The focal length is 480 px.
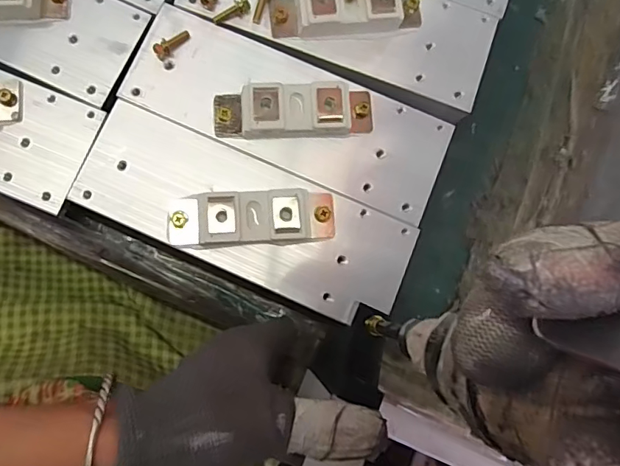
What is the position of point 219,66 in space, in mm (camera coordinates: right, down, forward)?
(-53, -97, 267)

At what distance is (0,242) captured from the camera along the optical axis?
1.391 feet

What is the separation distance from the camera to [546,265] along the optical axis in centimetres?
9.9

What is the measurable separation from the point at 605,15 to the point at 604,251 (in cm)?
35.0

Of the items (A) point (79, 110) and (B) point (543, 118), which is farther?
(B) point (543, 118)

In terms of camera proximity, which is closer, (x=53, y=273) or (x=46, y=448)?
(x=46, y=448)

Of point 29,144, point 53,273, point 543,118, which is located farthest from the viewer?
point 53,273

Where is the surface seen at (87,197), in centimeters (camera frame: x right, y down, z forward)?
(-12.4, -2.0, 24.9)

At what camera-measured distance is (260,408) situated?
211 millimetres

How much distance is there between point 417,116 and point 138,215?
172mm

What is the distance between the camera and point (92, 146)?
25.1 cm

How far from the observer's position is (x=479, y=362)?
0.120 meters

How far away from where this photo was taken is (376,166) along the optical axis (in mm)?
284

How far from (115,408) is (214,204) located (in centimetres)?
10.5

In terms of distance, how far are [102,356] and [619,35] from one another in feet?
1.462

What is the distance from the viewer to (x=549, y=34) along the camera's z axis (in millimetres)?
359

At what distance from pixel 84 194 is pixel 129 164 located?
0.098 ft

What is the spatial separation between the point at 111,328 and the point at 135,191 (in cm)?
18.9

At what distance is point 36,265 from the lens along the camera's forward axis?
1.429 feet

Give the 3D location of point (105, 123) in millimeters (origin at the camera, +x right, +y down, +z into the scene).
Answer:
(-117, -63, 254)

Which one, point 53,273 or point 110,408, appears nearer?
point 110,408

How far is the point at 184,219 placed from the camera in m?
0.253

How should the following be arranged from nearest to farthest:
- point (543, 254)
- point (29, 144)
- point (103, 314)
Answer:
1. point (543, 254)
2. point (29, 144)
3. point (103, 314)
